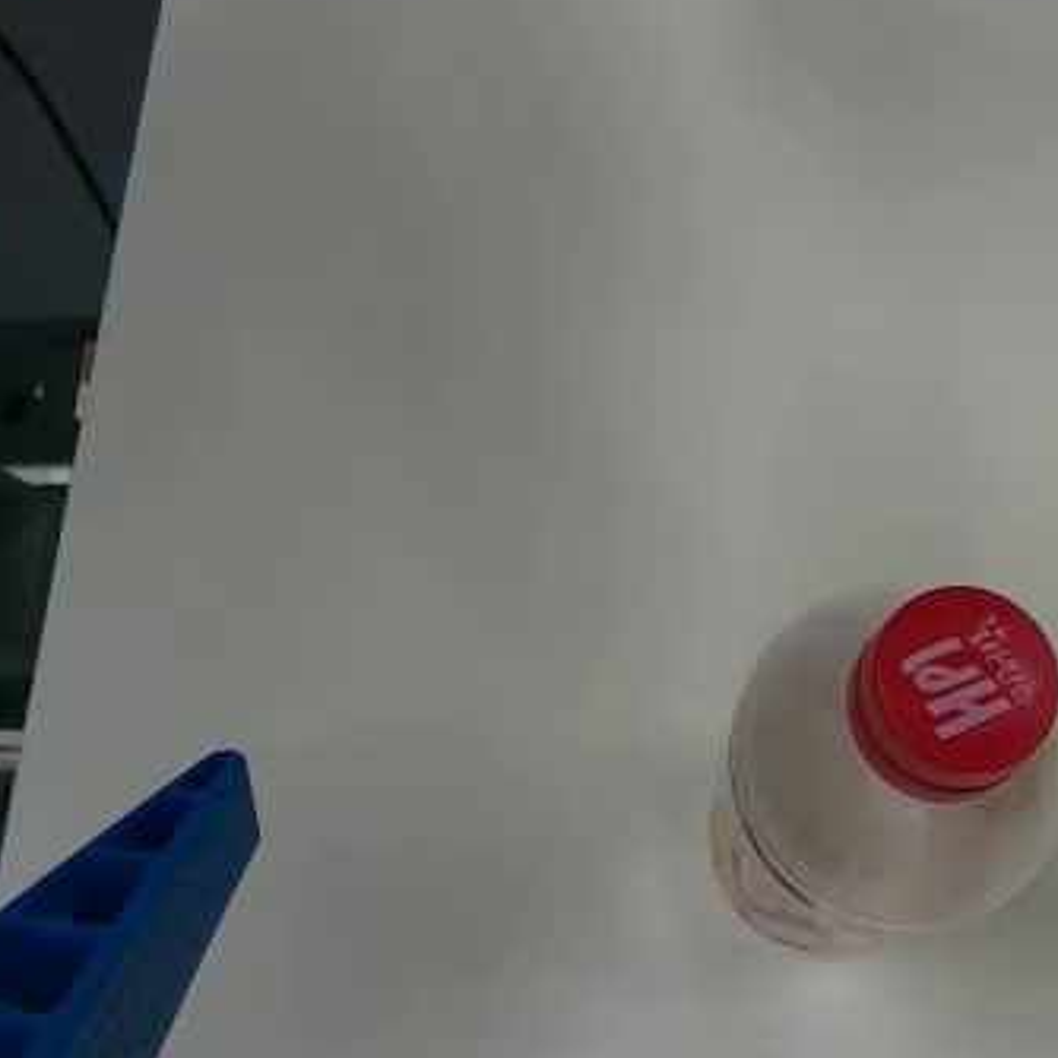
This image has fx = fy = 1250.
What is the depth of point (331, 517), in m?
0.419
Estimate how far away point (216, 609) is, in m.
0.403
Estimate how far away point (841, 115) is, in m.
0.509
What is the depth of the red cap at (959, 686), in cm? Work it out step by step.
Real size: about 3.4 cm
Endpoints: (877, 769), (1027, 619)
Size in pixels = sqrt((1027 - 877)^2 + (769 - 619)^2) = 212 px
Distance from the camera = focal length * real size / size in pixels = 1250 * 3.4 / 212 = 20.0 cm
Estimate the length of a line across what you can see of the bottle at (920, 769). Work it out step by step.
Real size: about 6.4 cm
Endpoints: (726, 769), (1056, 769)
Size in pixels = 1056 - 726 = 330 px
